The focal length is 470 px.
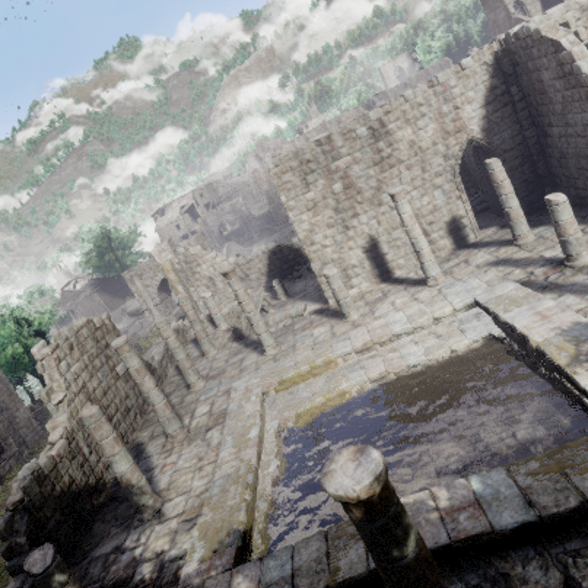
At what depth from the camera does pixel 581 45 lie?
14.5 metres

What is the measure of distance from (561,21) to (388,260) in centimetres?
1025

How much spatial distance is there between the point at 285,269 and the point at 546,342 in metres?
21.0

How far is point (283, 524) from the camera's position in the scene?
10.6m

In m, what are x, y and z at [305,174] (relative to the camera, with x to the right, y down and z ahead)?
(0.46, -5.09, 19.60)

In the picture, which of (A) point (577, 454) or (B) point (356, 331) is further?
(B) point (356, 331)

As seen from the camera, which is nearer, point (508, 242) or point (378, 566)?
point (378, 566)

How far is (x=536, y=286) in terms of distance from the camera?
14289mm

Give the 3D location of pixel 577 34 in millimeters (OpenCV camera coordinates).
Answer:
(8676, -8012, 14454)

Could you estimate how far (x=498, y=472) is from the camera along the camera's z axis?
27.3 ft

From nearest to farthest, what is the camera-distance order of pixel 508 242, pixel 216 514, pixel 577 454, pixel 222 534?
pixel 577 454
pixel 222 534
pixel 216 514
pixel 508 242

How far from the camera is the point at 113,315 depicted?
2911 inches

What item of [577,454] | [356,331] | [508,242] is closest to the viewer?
[577,454]

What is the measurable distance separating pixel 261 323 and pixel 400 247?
7.03 metres

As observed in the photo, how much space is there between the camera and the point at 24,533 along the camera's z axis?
462 inches

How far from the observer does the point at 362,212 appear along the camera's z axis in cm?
2012

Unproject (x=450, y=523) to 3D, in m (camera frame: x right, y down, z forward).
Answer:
(2.47, 3.64, 7.77)

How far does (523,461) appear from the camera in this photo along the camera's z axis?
27.2 feet

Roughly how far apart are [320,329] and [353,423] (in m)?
6.77

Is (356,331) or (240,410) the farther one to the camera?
(356,331)

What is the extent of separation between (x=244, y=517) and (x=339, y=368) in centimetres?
636

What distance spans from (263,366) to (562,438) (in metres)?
11.0

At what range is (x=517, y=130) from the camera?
1917 cm
